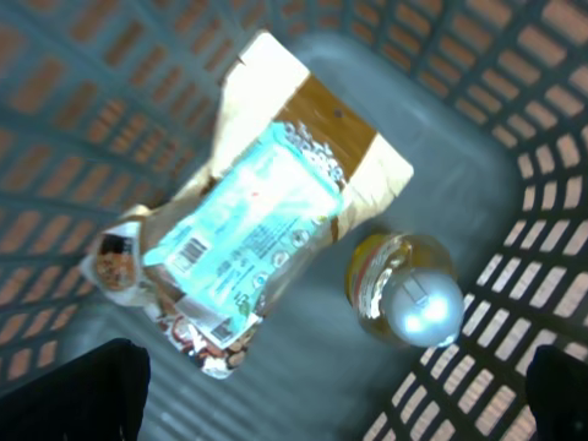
Operator: Tap the soft teal plastic packet near column 260, row 218 on its right side, camera view. Does the soft teal plastic packet near column 260, row 218 end up closer or farther, relative to the bottle near column 403, row 294?
(a) closer (b) farther
Robot: (b) farther
Operator: Would the left-right distance between the soft teal plastic packet near column 260, row 218 and the bottle near column 403, row 294 start shrinking if the soft teal plastic packet near column 260, row 218 rolled toward the left of the picture?
(a) no (b) yes
Robot: (a) no
Operator: If both were the same real size, which would look bigger in the photo: the bottle near column 403, row 294 or the soft teal plastic packet near column 260, row 218?
(a) the bottle (b) the soft teal plastic packet
Robot: (a) the bottle
